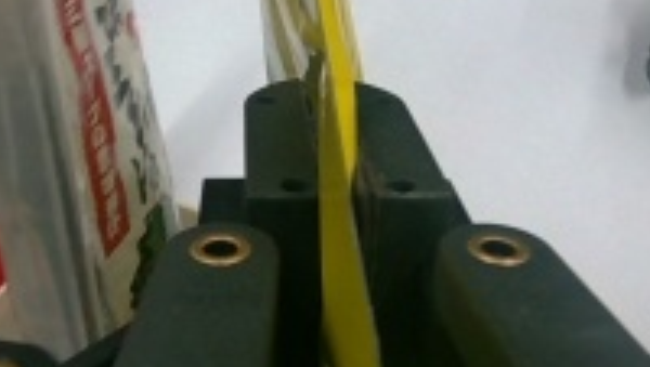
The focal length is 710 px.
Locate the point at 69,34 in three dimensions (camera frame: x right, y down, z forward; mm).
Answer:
(-52, -30, 139)

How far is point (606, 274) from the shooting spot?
1.058 feet

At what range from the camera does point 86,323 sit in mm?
142

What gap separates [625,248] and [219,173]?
0.20 meters

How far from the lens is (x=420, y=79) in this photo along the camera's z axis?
1.382 ft

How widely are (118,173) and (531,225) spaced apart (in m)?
0.23

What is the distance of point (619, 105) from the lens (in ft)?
1.32

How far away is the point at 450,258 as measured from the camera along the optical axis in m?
0.08

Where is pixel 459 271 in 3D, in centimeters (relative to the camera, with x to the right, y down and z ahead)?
(1.4, 0.9, 7.6)

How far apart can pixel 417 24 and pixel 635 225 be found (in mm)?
192

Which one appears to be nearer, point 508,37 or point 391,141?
point 391,141

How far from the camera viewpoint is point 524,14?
1.538ft

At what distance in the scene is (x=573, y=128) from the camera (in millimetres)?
391

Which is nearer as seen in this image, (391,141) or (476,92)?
(391,141)

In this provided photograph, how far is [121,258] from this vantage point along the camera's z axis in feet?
0.56

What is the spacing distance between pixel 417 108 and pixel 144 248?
0.25 meters

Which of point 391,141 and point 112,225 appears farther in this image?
point 112,225

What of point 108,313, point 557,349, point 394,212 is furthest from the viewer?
point 108,313

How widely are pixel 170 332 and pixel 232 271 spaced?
1.2cm

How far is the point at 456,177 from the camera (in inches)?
14.36

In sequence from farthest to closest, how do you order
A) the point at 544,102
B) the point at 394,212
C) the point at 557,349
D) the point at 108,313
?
the point at 544,102 → the point at 108,313 → the point at 394,212 → the point at 557,349

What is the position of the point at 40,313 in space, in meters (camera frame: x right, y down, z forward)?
(-0.056, 0.026, 0.136)

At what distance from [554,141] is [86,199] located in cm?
29.5
